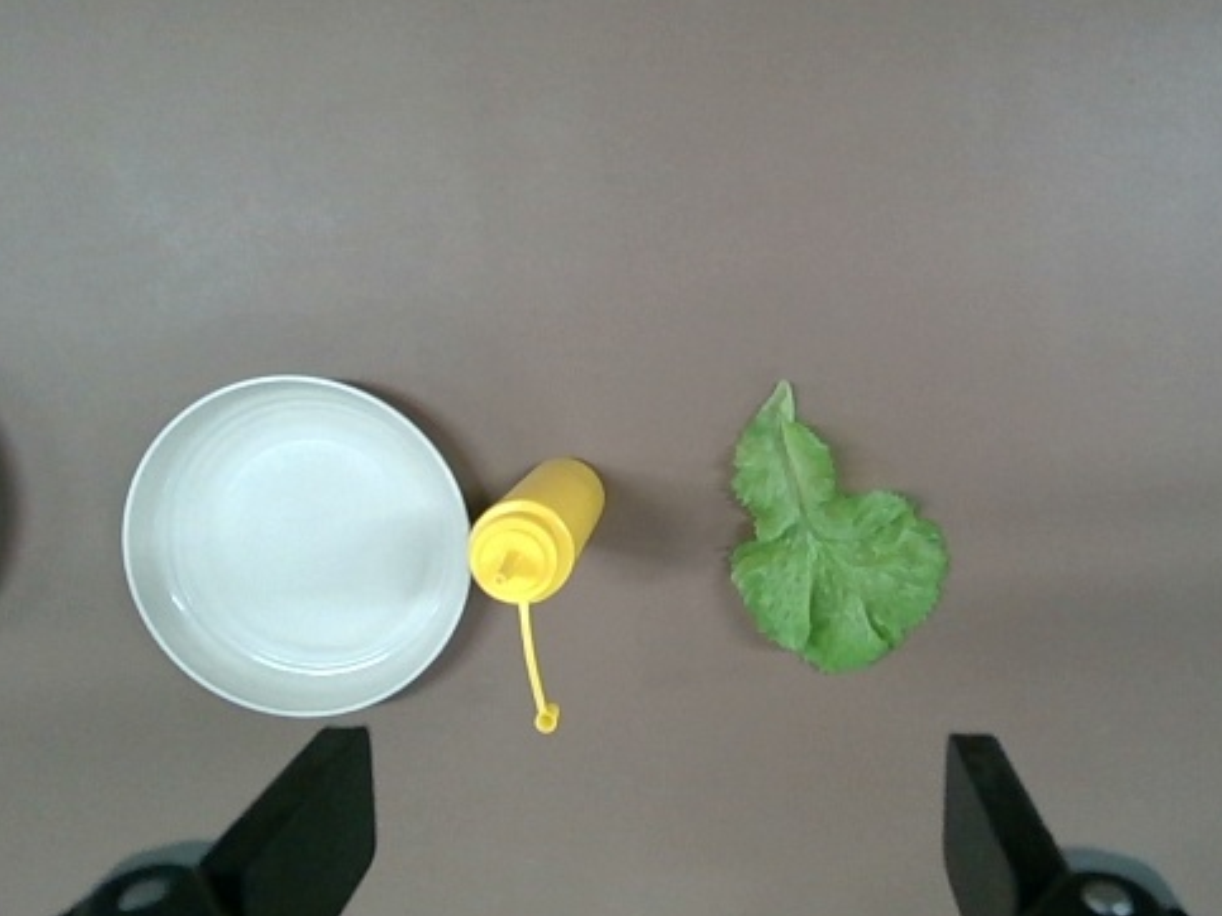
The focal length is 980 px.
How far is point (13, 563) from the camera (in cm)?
58.1
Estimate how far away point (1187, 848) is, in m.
0.602
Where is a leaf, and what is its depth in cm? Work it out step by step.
Pixel: (841, 573)
Endpoints: (733, 469), (908, 634)
Apparent span = √((908 − 733)² + (634 − 469)²) = 241 px
Actual span ≈ 14.3 cm
Depth = focal length × actual span / apparent span = 980 × 14.3 / 241 = 58.1 cm
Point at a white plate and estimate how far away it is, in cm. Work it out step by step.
Pixel: (297, 517)
Endpoints: (297, 378), (297, 714)
Apparent span = 714 − 378 = 336 px
Actual span ≈ 19.6 cm
Depth = focal length × actual span / apparent span = 980 × 19.6 / 336 = 57.2 cm
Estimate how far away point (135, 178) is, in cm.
55.8
